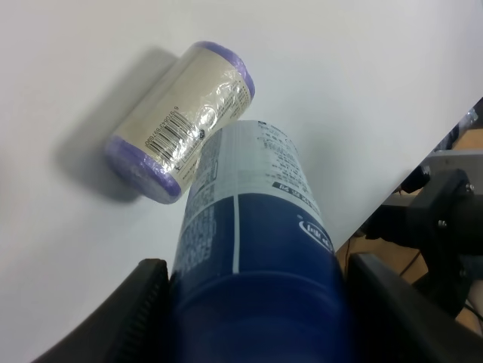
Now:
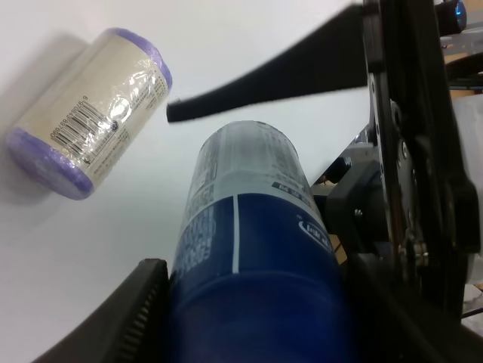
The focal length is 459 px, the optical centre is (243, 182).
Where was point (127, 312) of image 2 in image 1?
on the gripper
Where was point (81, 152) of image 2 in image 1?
[171, 159]
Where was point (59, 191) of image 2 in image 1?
[149, 196]
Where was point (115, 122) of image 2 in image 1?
[202, 131]
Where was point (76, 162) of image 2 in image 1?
[167, 168]
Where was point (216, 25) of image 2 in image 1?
[297, 35]
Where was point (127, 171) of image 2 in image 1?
hidden
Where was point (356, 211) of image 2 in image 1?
[440, 222]
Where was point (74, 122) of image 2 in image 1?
[166, 130]
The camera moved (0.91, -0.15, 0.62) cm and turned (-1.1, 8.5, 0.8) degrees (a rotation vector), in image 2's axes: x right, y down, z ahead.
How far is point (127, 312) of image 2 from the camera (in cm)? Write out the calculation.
In image 1: it moves with the camera, so can't triangulate
Depth by eye ≈ 9.0 cm
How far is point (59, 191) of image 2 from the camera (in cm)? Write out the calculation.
In image 1: (149, 196)
Lens distortion: small
With the camera's turn undone = (149, 196) rotated by (1.1, -8.5, -0.8) degrees = (75, 189)
Parallax in x = 75 - 59 = 16 px
Pixels from centre = 75 - 243 = -168 px
Depth = (focal length * move right - pixels from centre * move ahead) / parallax = (459 * 0.91 - (-168) * 0.62) / 16 = (417.69 - (-104.16)) / 16 = 521.85 / 16 = 32.6 cm
